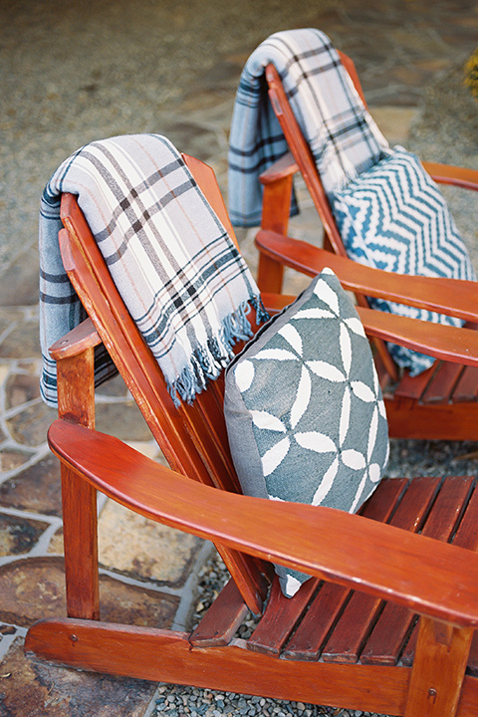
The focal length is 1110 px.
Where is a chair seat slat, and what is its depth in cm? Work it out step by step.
Position in the image: (402, 616)
Opposite edges: (374, 662), (466, 477)
Size in pixels = sqrt((466 - 374)**2 + (662 - 477)**2) = 207 px
Actual size ~ 30.4 cm
Distance = focal length * actual size / size in pixels = 1110 * 30.4 / 207 = 163.0 cm
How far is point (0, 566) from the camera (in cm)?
201.1
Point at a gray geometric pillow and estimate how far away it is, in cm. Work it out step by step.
Position in the image: (308, 409)
Opposite edges: (290, 595), (326, 269)
Size in pixels = sqrt((326 - 290)**2 + (595 - 269)**2) = 328 px
Actual size ~ 49.2 cm
Distance = focal length * actual size / size in pixels = 1110 * 49.2 / 328 = 166.5 cm
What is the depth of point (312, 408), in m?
1.649
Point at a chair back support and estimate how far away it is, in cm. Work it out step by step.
Position in the image: (147, 379)
Opposite edges: (72, 196), (259, 610)
Size in pixels = sqrt((259 - 72)**2 + (610 - 196)**2) = 454 px
Actual size ~ 67.5 cm
Distance = focal length * actual size / size in pixels = 1110 * 67.5 / 454 = 165.0 cm
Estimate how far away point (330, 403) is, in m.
1.673
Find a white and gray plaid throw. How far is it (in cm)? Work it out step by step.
Position in the image: (147, 260)
Opposite edges: (88, 144), (211, 377)
Size in pixels = sqrt((211 - 88)**2 + (377 - 144)**2) = 263 px
Actual size ~ 40.2 cm
Distance = focal length * actual size / size in pixels = 1110 * 40.2 / 263 = 169.7 cm
